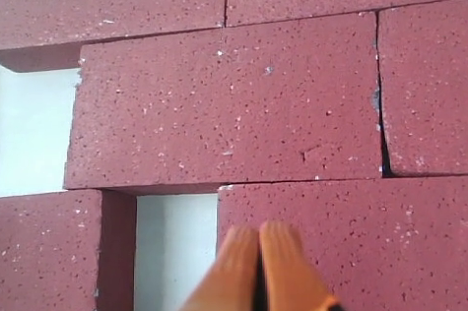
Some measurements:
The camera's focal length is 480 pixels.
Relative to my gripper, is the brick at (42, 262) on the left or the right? left
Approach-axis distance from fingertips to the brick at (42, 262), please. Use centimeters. 20.4 centimeters
